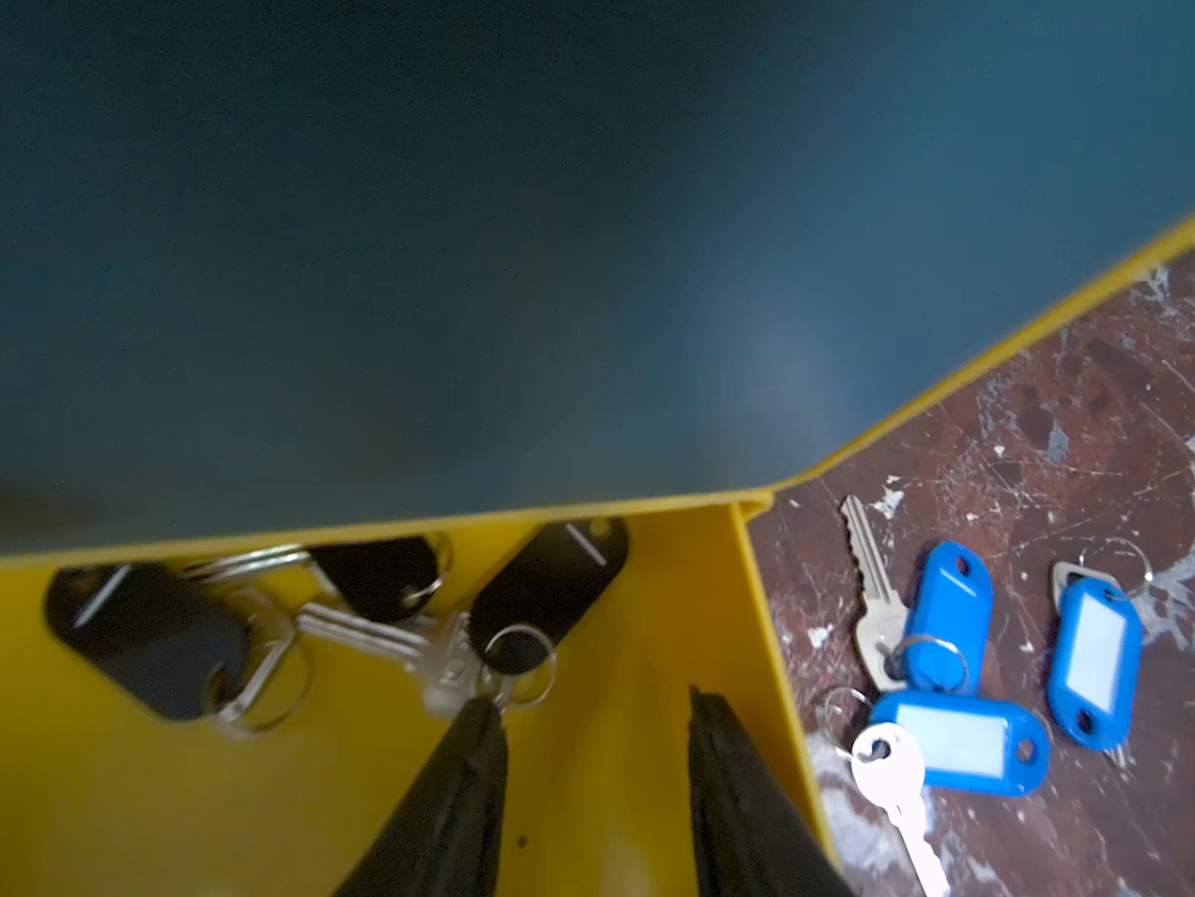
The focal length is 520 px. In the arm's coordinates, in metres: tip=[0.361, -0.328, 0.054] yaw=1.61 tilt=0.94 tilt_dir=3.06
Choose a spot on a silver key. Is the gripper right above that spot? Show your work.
Silver key: at (886, 616)
Where the gripper would land: (571, 719)
Offset right in the picture ≈ 0.093 m
Offset up in the picture ≈ 0.024 m
Picture right, in the arm's axes = (cos(yaw), sin(yaw)) = (cos(1.61), sin(1.61)) = (-0.039, 0.999)
Picture up, in the arm's axes = (-sin(yaw), cos(yaw)) = (-0.999, -0.039)
Move = offset right * picture right + offset up * picture up = 0.093 * (-0.039, 0.999) + 0.024 * (-0.999, -0.039) = (-0.028, 0.092) m
Goal = tip + move = (0.361, -0.328) + (-0.028, 0.092) = (0.333, -0.236) m
Length of the move = sqrt((-0.028)^2 + 0.092^2) = 0.096 m
Lined up (within 0.02 m)? 0.096 >= 0.02, so no
